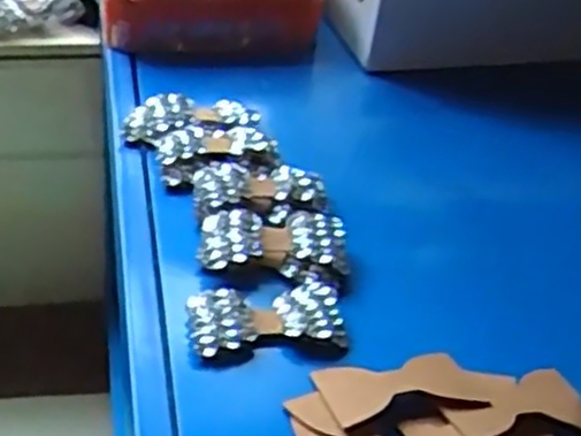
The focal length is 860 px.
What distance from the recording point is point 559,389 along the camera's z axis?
0.499 meters

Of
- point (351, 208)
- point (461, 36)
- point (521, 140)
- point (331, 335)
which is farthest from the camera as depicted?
point (461, 36)

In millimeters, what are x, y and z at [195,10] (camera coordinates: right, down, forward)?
(-87, -187, 780)

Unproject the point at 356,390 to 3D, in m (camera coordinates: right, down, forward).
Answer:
(0.034, 0.092, 0.468)

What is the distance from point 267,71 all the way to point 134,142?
0.596ft

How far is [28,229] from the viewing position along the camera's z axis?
4.534 ft

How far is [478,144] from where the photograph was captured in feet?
2.341

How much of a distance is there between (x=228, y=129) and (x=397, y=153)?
13.8cm

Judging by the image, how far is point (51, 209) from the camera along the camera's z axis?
1351 millimetres

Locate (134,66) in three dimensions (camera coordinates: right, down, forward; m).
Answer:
(-0.137, -0.133, 0.747)

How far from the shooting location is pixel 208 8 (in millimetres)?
781

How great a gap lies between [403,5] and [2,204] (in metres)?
0.784

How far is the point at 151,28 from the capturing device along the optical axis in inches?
30.76

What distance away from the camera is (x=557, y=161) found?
0.700m

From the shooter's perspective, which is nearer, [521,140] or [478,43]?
[521,140]

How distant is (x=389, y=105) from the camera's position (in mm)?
760

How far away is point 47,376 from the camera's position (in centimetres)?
128.7

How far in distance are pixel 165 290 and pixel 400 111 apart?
1.027 feet

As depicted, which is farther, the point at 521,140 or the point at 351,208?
the point at 521,140

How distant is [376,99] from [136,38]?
228 millimetres

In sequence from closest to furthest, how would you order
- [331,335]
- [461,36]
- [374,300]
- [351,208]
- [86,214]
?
[331,335], [374,300], [351,208], [461,36], [86,214]

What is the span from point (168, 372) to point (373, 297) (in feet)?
0.481

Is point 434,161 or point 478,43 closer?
point 434,161
